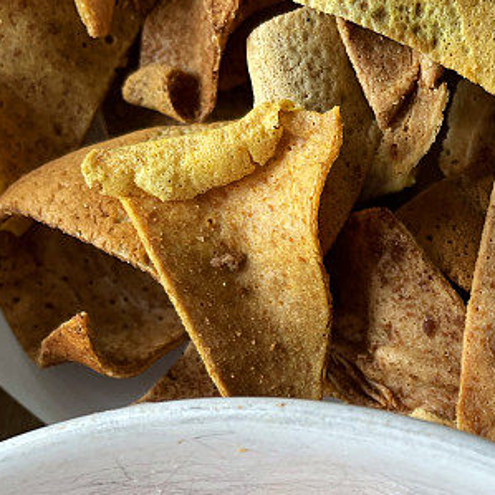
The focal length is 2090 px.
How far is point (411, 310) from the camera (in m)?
0.359
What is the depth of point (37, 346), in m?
0.371
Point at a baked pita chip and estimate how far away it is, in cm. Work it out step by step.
Pixel: (235, 239)
Opposite edges: (199, 126), (285, 394)
Size in the image = sqrt((285 - 199)^2 + (394 - 126)^2) = 281 px
Real size ≈ 4.6 cm
Distance from the camera = focal length * real size / size in the image = 2090 * 4.6 / 281 = 34.2 cm
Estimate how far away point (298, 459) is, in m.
0.305
